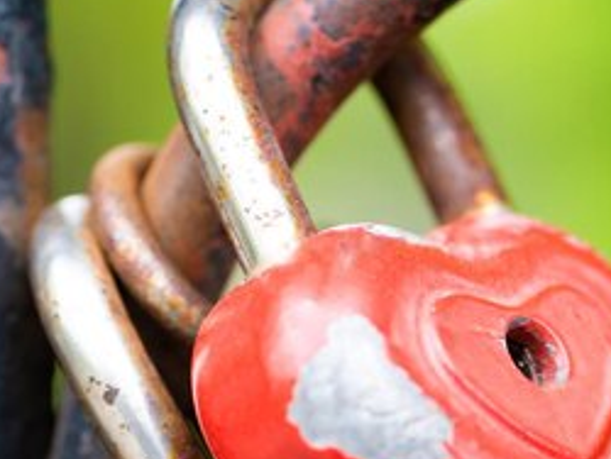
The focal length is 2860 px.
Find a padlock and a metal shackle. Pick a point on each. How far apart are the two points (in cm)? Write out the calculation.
Padlock: at (411, 367), depth ~ 28.3 cm
Metal shackle: at (252, 133), depth ~ 30.8 cm
Difference in the image plane ~ 3.1 cm
Depth difference = 30.8 - 28.3 = 2.5 cm
Distance = sqrt(difference in the image plane**2 + depth difference**2) = sqrt(3.1**2 + 2.5**2) = 4.0 cm
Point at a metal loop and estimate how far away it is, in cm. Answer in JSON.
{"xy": [123, 382], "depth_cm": 31.4}
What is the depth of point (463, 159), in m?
0.350
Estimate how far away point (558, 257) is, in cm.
32.0
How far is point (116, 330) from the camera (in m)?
0.315
